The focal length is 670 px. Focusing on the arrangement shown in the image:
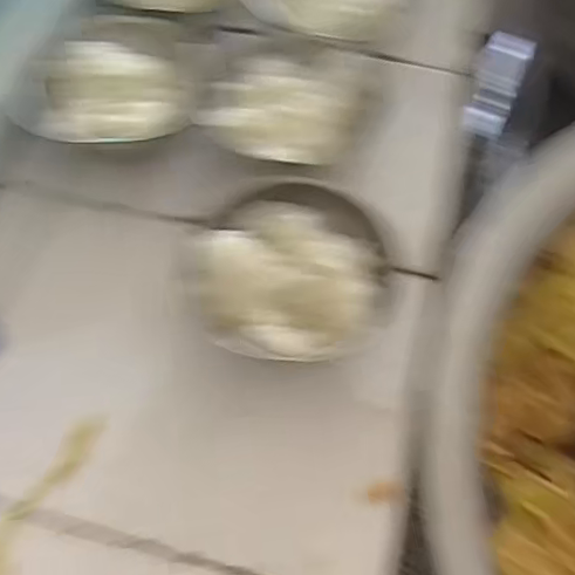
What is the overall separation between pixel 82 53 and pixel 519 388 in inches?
18.56

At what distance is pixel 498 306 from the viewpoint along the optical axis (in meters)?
0.56

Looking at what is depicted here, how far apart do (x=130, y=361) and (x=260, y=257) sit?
13.7 cm

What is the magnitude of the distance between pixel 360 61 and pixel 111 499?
411 mm

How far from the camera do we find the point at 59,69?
56.7cm

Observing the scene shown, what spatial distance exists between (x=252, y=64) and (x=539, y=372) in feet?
1.20

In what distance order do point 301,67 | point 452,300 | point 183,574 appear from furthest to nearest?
point 301,67
point 452,300
point 183,574

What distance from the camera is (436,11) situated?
71.4 cm

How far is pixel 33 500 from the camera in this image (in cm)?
44.4

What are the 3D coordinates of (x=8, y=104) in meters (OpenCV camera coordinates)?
(-0.224, -0.147, 0.536)

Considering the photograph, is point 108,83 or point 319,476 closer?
point 319,476

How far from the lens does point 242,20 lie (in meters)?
0.61

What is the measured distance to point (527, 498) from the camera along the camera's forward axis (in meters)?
0.54

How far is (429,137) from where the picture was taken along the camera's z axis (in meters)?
0.60

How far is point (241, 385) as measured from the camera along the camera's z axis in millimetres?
465

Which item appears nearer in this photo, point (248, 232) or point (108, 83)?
point (248, 232)

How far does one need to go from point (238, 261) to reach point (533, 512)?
0.30m

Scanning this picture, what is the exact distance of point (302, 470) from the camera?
1.474ft

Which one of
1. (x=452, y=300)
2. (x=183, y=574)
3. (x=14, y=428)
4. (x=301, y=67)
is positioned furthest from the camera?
(x=301, y=67)

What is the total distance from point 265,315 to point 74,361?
0.16 m

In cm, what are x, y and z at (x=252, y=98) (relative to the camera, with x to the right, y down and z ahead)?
(-3.0, -16.0, 56.4)

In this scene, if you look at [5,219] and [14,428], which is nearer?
[14,428]

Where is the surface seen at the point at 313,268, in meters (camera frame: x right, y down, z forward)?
(0.018, -0.013, 0.472)
